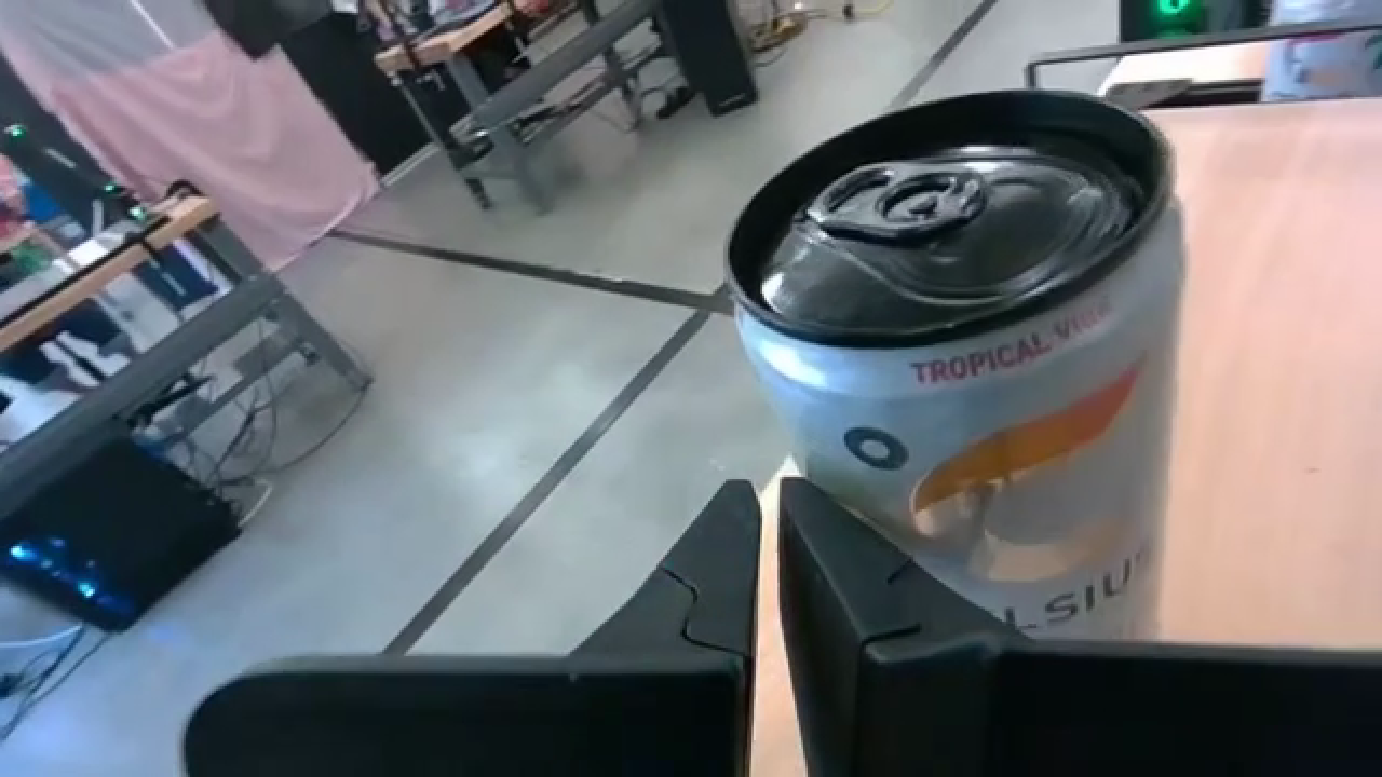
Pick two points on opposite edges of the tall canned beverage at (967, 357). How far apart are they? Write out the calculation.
Actual size: about 5.9 cm
Opposite edges: (742, 339), (1173, 374)
Size in the image = sqrt((1173 - 742)^2 + (374 - 339)^2) = 432 px
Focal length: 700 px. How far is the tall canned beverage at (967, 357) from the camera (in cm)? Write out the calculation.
Depth = focal length * actual size / size in the image = 700 * 5.9 / 432 = 9.6 cm
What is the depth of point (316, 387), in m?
2.855
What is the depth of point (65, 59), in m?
3.328
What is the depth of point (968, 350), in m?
0.083
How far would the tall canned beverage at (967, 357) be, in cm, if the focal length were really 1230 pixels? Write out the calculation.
Depth = focal length * actual size / size in the image = 1230 * 5.9 / 432 = 16.8 cm
